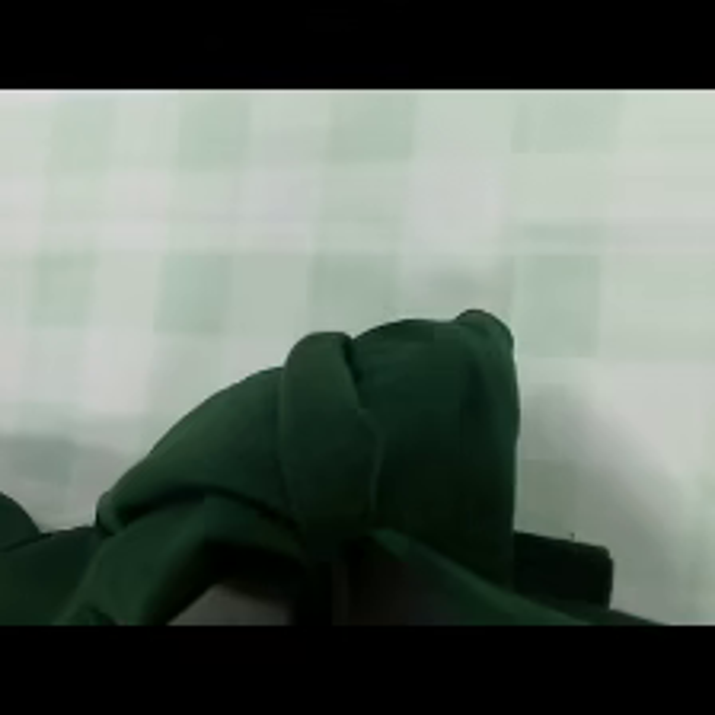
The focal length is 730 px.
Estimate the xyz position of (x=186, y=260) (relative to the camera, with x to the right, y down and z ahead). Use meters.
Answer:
(-0.057, -0.064, 0.337)

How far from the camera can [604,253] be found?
0.265 meters

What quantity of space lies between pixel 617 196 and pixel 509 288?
0.161 feet

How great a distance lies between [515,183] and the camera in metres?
0.280

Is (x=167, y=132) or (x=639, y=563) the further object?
(x=167, y=132)

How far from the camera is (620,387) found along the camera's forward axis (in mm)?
260

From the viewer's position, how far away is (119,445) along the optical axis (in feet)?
1.135

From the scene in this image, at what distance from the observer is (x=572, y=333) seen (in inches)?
10.55

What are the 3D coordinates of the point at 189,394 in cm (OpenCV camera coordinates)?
(-5.5, -0.2, 33.2)

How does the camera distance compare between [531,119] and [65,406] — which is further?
[65,406]

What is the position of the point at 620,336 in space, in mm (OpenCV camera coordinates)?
(111, -22, 261)

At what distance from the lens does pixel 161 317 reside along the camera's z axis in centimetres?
34.1

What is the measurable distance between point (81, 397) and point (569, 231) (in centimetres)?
23.3

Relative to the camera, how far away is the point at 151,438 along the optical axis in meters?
0.339

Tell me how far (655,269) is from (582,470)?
75 millimetres

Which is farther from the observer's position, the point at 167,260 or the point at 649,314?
the point at 167,260

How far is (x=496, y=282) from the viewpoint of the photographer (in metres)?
0.280

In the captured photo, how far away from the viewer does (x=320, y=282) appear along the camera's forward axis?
0.310m

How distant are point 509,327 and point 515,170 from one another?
0.060 metres

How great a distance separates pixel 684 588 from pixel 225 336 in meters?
0.204

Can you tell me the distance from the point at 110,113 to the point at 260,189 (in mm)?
95
